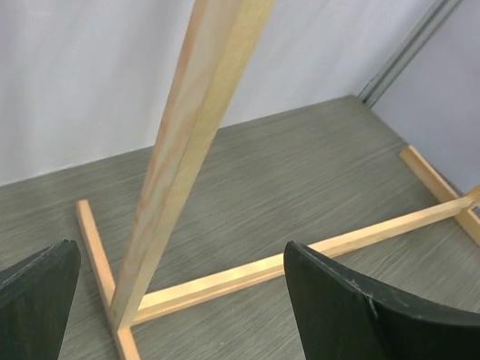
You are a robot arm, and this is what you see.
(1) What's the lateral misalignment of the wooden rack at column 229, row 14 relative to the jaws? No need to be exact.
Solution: 17 millimetres right
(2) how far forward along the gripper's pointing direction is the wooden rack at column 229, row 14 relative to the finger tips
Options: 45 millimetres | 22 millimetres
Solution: 45 millimetres
